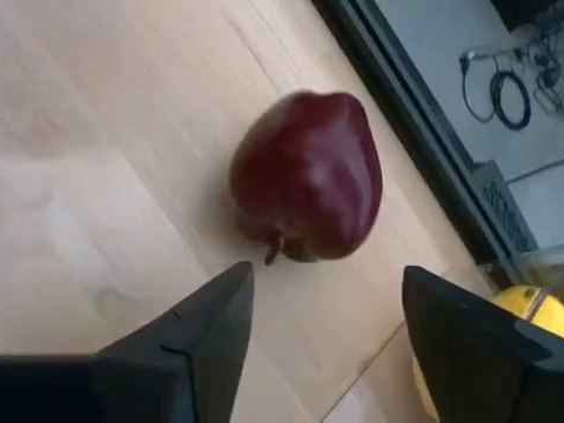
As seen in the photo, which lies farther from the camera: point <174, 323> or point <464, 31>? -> point <464, 31>
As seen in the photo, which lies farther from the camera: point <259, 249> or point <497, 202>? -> point <497, 202>
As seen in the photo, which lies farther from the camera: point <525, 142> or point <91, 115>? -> point <525, 142>
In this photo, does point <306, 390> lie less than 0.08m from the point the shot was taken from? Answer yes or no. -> no
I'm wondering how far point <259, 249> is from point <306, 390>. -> 0.077m
